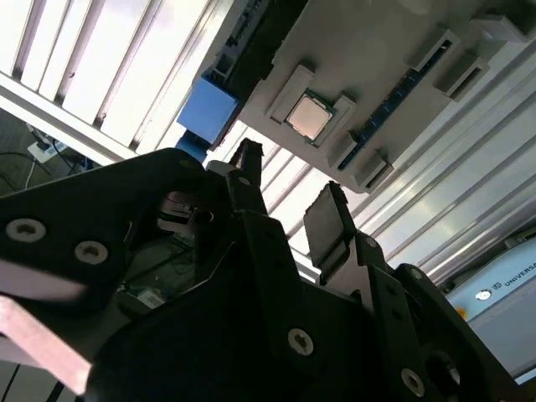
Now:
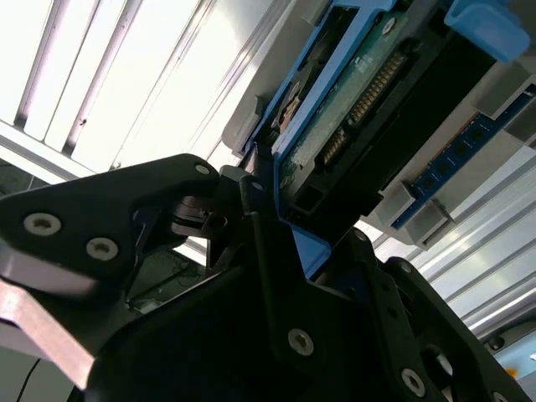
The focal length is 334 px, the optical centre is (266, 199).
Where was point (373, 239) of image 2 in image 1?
hidden
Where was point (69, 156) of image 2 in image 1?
[60, 105]
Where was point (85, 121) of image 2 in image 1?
[73, 74]
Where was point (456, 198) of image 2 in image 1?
[397, 143]
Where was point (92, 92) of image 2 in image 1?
[79, 47]
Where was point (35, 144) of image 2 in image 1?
[30, 94]
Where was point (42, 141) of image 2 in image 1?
[36, 91]
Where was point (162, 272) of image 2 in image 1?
[157, 255]
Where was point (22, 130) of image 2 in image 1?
[19, 81]
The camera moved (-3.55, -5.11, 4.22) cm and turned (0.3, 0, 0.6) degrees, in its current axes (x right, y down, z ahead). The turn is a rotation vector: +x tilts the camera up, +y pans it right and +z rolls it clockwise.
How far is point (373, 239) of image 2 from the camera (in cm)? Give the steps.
In image 1: hidden, so can't triangulate
Estimated depth ~ 32.3 cm
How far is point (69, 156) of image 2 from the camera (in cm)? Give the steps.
In image 1: (60, 105)
Lens distortion: small
Without the rotation = (60, 105) rotated by (-0.3, 0, -0.6) degrees = (59, 109)
Disparity in y = 109 - 156 = -47 px
Pixels from centre = 109 - 199 = -90 px
Depth = (focal length * move down - pixels from centre * move ahead) / disparity = (334 * (-5.11) - (-90) * 4.22) / (-47) = (-1706.74 - (-379.8)) / (-47) = -1326.94 / (-47) = 28.2 cm
